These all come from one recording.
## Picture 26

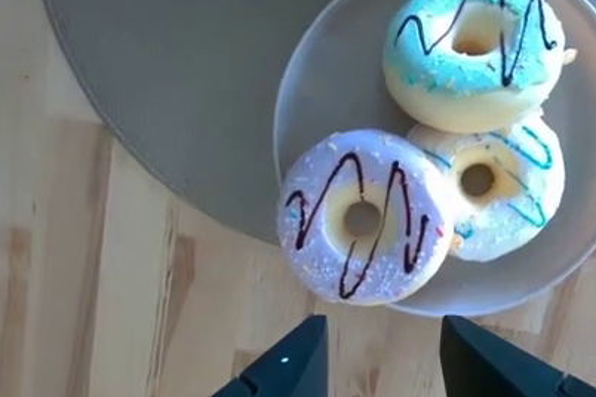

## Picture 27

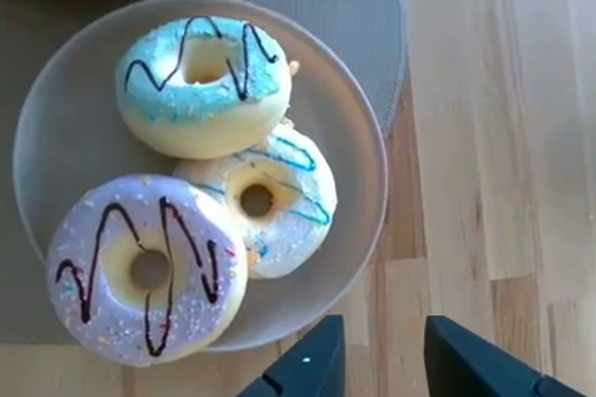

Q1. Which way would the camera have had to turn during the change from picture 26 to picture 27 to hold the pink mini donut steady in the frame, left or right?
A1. left

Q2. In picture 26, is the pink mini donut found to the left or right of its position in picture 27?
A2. right

